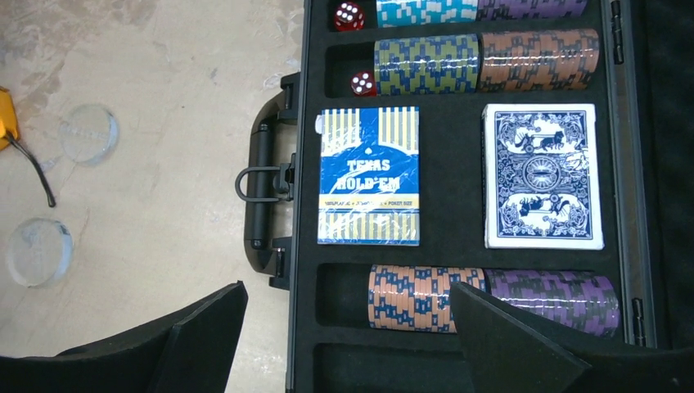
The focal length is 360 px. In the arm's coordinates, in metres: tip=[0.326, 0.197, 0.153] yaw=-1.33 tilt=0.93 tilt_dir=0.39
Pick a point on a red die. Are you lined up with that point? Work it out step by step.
Red die: at (348, 24)
Going straight down, the gripper lands at: (370, 281)
Gap right in the image: about -0.016 m
Gap up in the image: about 0.189 m
Image right, in the arm's axes = (cos(yaw), sin(yaw)) = (cos(-1.33), sin(-1.33)) = (0.238, -0.971)
Image up, in the arm's axes = (-sin(yaw), cos(yaw)) = (0.971, 0.238)
Move = gap right * image right + gap up * image up = -0.016 * (0.238, -0.971) + 0.189 * (0.971, 0.238) = (0.180, 0.061) m
Target = tip + move = (0.326, 0.197) + (0.180, 0.061) = (0.506, 0.258) m
Distance to move = sqrt(0.180^2 + 0.061^2) = 0.190 m
Lined up (within 0.02 m)? 0.190 >= 0.02, so no
